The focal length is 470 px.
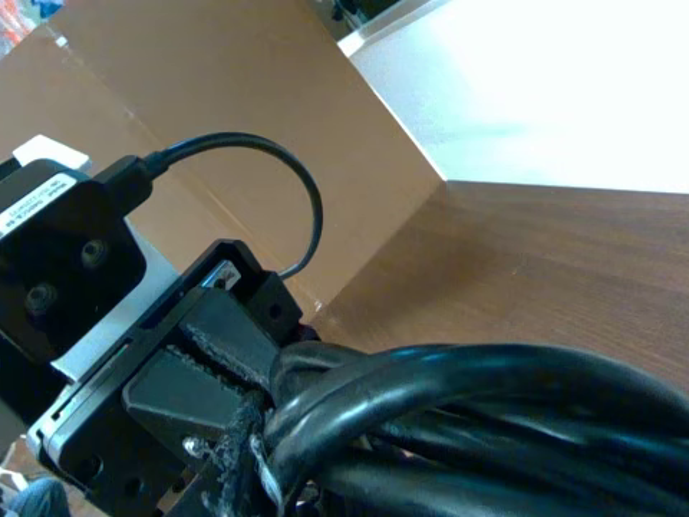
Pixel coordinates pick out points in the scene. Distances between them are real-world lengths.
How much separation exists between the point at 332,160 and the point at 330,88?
5.85 inches

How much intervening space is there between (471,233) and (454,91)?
0.257 m

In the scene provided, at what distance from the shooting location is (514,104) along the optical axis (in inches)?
29.54

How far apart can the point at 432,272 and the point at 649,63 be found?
0.451 metres

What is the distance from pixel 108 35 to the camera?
2.655 feet

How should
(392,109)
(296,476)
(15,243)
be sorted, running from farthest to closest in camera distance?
(392,109) → (15,243) → (296,476)

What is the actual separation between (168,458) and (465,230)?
0.822 metres

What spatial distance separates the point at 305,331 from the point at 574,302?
537 mm

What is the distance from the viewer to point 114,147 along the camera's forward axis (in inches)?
33.15

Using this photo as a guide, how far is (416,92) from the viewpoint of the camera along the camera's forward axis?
3.004 feet

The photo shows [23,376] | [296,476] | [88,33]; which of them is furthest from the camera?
[88,33]

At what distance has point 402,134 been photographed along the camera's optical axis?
3.475ft

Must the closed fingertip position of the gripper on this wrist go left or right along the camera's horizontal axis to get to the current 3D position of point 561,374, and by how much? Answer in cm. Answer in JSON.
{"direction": "right", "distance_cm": 3.8}

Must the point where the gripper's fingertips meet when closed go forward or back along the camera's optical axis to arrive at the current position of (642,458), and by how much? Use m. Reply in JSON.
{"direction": "back", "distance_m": 0.032}

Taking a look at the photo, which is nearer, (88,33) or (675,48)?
(675,48)

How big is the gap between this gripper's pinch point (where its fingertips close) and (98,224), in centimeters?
7.7

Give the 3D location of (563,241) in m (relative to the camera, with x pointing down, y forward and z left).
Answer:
(-0.025, 0.728, -0.323)

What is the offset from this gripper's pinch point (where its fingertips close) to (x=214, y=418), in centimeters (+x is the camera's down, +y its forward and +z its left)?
(1.0, 3.3, 2.6)

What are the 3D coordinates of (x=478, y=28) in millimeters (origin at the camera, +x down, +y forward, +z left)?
(-327, 679, -188)

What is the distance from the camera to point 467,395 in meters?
0.063

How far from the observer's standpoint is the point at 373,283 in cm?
99.0

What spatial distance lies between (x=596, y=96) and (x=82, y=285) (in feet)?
2.219

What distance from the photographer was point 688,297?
0.544 meters

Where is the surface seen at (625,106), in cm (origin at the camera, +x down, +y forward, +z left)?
(-18.8, 61.2, -34.6)

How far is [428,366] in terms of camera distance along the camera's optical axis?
0.211 feet

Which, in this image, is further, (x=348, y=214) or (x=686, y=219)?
(x=348, y=214)
